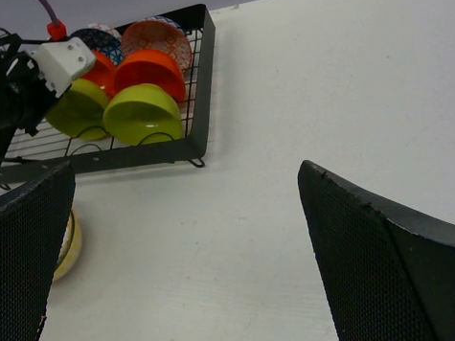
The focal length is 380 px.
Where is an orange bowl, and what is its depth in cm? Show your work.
Position in the image: (147, 65)
Opposite edges: (117, 68), (183, 78)
Size in pixels = √((183 − 117)² + (78 − 68)²) = 67 px
Actual size ≈ 9.6 cm
Depth = focal length × actual size / size in pixels = 380 × 9.6 / 67 = 54.4 cm
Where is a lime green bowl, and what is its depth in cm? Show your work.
Position in the image: (142, 115)
Opposite edges: (103, 119), (178, 109)
Size in pixels = √((178 − 103)² + (119 − 109)²) = 76 px
Actual size ≈ 10.7 cm
Depth = focal length × actual size / size in pixels = 380 × 10.7 / 76 = 53.5 cm
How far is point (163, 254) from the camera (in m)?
0.468
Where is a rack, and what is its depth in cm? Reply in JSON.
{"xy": [11, 166], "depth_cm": 59.2}
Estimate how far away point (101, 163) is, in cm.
54.1
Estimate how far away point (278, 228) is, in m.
0.430
